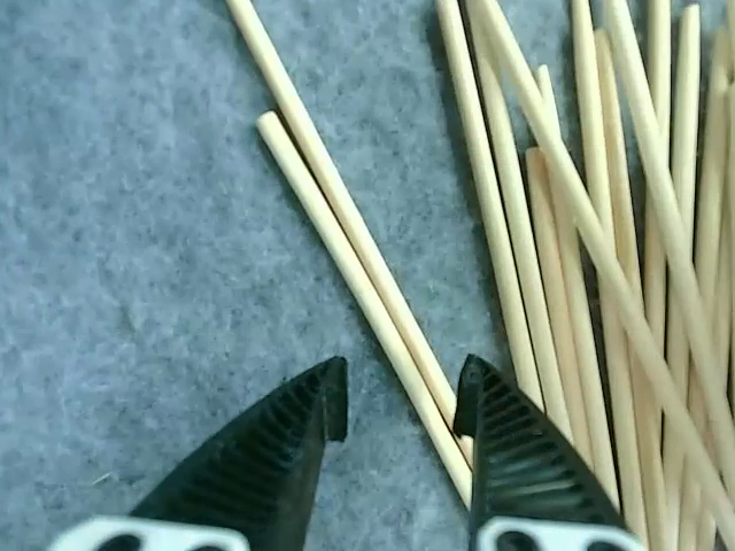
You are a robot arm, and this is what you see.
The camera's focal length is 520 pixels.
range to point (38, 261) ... 132 mm.
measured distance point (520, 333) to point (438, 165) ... 52 mm.
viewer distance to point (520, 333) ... 143 mm.
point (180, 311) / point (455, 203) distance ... 80 mm.
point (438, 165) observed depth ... 145 mm.
